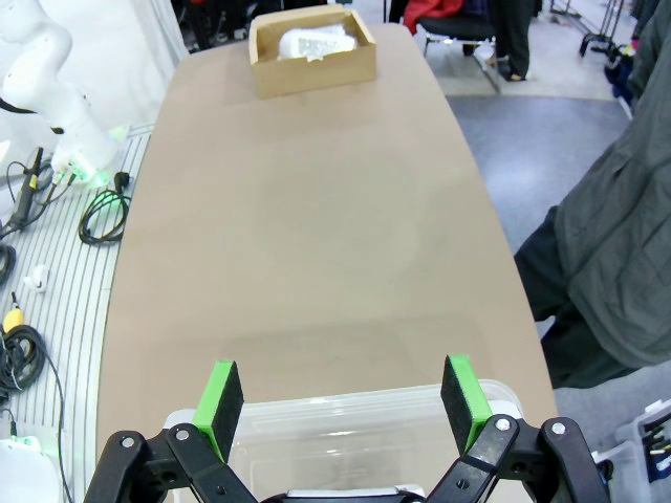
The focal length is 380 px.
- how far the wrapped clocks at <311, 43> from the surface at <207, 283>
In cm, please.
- approx. 55.2 cm
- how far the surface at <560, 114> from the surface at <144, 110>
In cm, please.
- approx. 251.7 cm
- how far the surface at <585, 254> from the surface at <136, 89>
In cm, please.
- approx. 213.4 cm
